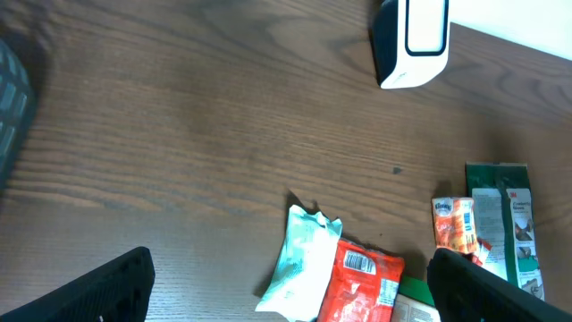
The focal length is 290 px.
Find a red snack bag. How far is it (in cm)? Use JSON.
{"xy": [366, 272], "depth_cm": 36.3}
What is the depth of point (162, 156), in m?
0.335
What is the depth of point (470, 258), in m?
0.434
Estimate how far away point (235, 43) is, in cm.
38.0
